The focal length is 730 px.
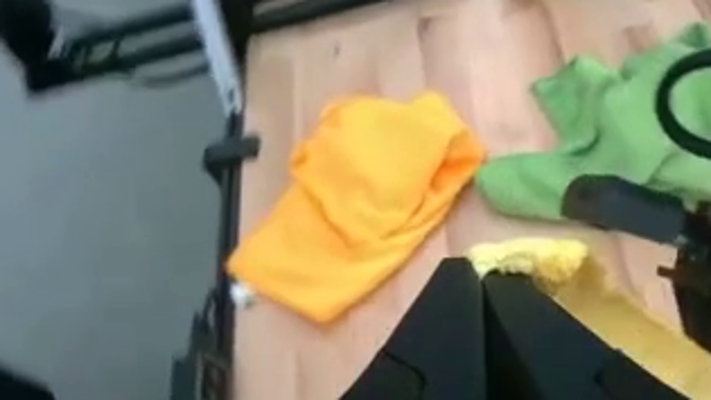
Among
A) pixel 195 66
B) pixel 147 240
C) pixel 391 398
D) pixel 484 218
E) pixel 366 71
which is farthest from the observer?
pixel 147 240

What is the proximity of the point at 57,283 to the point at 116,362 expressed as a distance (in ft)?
1.085

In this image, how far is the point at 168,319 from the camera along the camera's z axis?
178.4cm

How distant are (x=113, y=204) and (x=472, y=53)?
1.530 m

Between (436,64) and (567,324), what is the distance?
694 millimetres

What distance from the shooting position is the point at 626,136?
22.67 inches

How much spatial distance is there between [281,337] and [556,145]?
11.68 inches

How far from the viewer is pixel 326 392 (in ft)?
1.959

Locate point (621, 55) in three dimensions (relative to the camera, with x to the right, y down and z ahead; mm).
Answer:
(259, -140, 684)

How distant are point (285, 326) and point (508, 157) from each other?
24.3 cm

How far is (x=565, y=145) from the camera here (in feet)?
2.096

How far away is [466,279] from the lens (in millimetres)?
96

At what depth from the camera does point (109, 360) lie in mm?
1773

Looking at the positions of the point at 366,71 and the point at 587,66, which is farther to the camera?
the point at 366,71

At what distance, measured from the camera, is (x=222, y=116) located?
82.7 cm

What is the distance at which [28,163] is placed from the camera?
2271mm

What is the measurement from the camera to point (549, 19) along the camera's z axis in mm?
739

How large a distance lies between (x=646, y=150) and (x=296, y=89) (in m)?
0.385

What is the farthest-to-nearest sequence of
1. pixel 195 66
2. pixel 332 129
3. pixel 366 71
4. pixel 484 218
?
pixel 195 66 → pixel 366 71 → pixel 332 129 → pixel 484 218

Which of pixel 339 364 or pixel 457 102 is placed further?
pixel 457 102

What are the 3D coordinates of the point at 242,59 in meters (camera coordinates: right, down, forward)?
(-0.129, -0.163, 0.855)

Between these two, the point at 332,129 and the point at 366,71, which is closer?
the point at 332,129

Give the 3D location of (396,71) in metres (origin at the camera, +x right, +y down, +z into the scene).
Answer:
(0.044, -0.136, 0.767)
